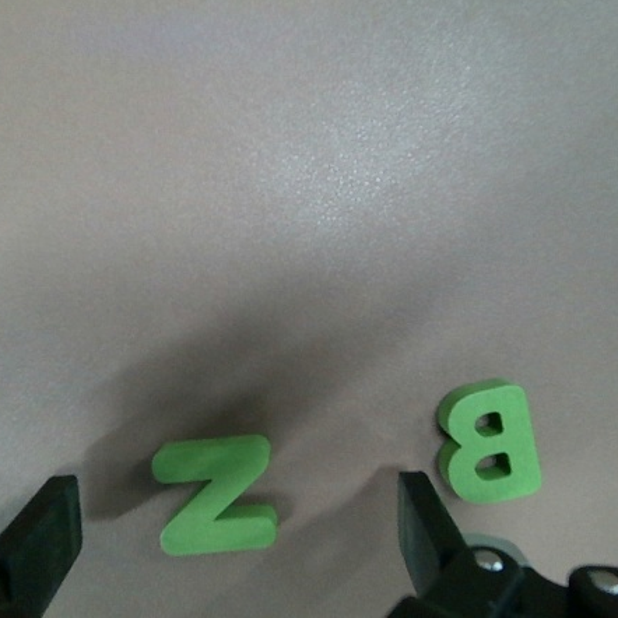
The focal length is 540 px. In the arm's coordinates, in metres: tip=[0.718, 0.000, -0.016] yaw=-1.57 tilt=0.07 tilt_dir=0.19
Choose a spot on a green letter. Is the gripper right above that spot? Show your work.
Green letter: pixel (488, 460)
Spot straight below the gripper: (239, 481)
Offset right in the image: about 0.072 m
Offset up in the image: about 0.010 m
Image right, in the arm's axes = (cos(yaw), sin(yaw)) = (cos(-1.57), sin(-1.57)) = (0.001, -1.000)
Image up, in the arm's axes = (-sin(yaw), cos(yaw)) = (1.000, 0.001)
Move = offset right * image right + offset up * image up = 0.072 * (0.001, -1.000) + 0.010 * (1.000, 0.001) = (0.010, -0.072) m
New position = tip + move = (0.718, 0.000) + (0.010, -0.072) = (0.728, -0.072) m
Length of the move = sqrt(0.010^2 + (-0.072)^2) = 0.073 m
Lined up (within 0.02 m)? 0.073 >= 0.02, so no
